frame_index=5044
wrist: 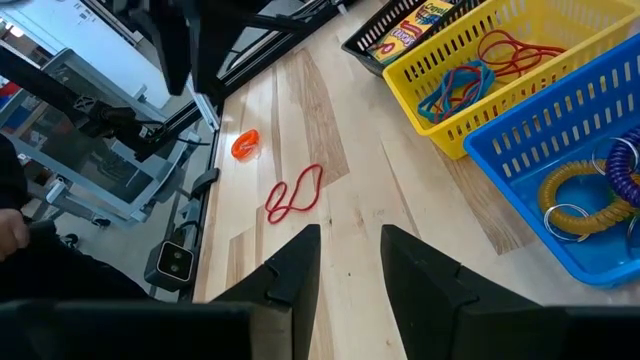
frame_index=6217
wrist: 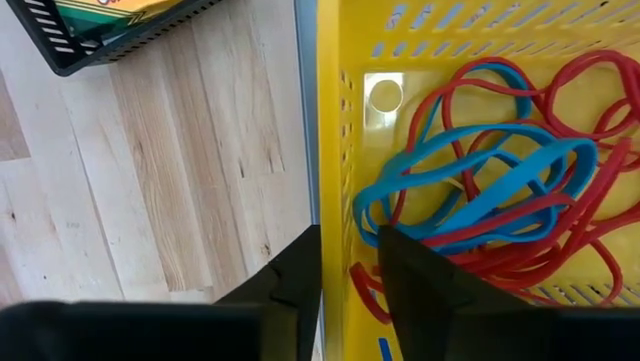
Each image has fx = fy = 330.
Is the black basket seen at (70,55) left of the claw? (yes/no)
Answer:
yes
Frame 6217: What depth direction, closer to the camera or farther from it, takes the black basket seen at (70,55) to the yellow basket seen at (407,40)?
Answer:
closer
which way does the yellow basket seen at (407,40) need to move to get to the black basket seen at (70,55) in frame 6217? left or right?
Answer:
left
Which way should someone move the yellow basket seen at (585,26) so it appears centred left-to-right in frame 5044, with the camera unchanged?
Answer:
left
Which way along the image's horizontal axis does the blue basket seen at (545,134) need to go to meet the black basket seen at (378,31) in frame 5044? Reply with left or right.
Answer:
left
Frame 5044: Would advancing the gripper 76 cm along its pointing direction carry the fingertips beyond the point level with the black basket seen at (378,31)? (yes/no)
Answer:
yes
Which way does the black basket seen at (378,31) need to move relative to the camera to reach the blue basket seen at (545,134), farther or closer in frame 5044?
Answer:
closer
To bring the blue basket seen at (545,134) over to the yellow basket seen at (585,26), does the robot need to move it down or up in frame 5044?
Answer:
up
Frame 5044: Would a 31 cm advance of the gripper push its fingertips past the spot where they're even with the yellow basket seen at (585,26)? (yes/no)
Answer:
yes
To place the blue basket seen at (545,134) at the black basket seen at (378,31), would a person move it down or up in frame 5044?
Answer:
up
